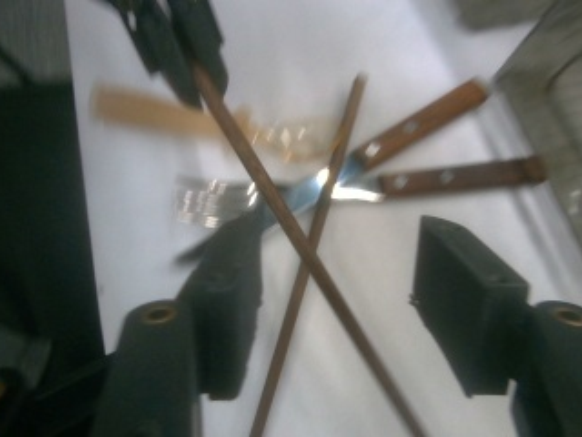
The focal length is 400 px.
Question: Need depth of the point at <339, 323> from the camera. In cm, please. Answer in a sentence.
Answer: From the viewpoint of this photo, the point at <339, 323> is 18.9cm away.

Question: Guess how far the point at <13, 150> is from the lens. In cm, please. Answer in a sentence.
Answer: The point at <13, 150> lies at roughly 28.0cm from the camera.

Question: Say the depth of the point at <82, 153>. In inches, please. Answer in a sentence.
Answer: The distance from the camera to the point at <82, 153> is 8.1in.

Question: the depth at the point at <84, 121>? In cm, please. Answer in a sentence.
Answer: The point at <84, 121> sits 21.3cm from the camera.

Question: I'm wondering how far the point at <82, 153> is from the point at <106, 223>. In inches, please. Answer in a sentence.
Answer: The actual distance between the point at <106, 223> and the point at <82, 153> is close to 1.6in.

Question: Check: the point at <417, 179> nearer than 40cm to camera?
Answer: yes

